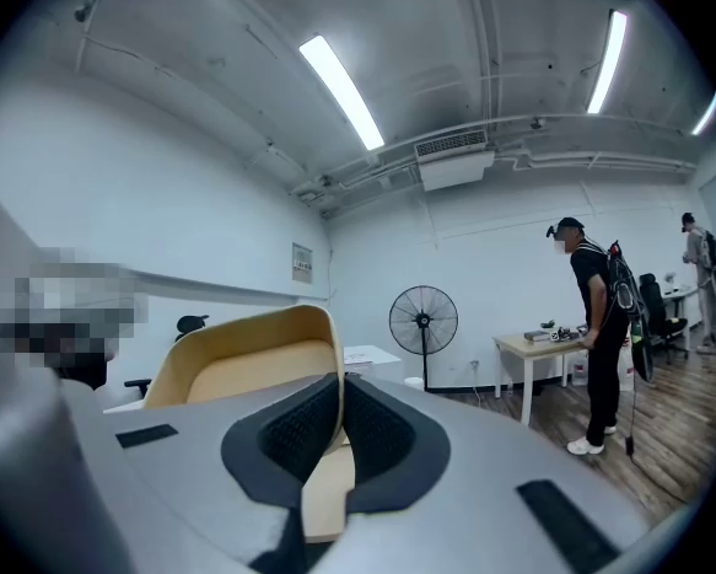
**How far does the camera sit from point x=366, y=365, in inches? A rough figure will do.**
Approx. 19 in.

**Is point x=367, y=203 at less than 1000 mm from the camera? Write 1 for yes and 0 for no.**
0

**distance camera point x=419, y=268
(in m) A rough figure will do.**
Approx. 2.58 m.

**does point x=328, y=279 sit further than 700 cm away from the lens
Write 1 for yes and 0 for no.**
0

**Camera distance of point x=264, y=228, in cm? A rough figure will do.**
Approx. 202 cm.

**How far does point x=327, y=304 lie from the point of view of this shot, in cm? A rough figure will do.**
Approx. 308 cm.

